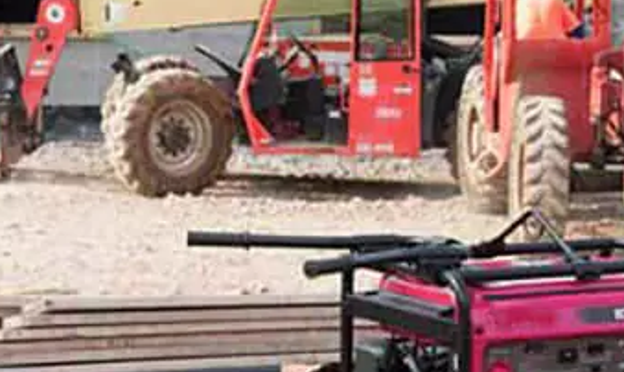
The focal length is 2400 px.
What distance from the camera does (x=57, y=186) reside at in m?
19.7

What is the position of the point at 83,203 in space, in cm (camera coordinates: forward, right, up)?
(1834, -173, -13)

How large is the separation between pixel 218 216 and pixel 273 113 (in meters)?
1.95

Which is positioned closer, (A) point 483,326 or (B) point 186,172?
(A) point 483,326

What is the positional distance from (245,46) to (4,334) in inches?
530

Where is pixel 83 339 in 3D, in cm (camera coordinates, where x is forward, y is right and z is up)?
(992, -94, -63)

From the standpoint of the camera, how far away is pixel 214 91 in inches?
751

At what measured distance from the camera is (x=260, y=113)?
63.4 ft

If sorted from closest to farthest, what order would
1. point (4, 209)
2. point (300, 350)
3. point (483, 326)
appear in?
point (483, 326) → point (300, 350) → point (4, 209)

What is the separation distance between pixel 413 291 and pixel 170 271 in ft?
24.0

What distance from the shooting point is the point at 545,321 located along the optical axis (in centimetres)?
650

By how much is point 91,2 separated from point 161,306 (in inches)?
417

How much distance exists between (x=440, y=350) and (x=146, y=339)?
3.47 metres

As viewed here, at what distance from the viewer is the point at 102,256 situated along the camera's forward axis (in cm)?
1486

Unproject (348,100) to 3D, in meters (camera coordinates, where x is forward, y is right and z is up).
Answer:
(19.21, 0.29, 0.68)

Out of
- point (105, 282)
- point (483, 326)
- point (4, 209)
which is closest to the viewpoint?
point (483, 326)

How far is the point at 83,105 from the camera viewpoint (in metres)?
24.0

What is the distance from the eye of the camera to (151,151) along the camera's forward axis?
18948 mm

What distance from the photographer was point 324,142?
63.2 ft

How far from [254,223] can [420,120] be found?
2.33 metres

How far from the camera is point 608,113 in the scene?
53.1 ft

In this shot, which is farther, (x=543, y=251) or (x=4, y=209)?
(x=4, y=209)

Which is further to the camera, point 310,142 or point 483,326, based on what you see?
point 310,142
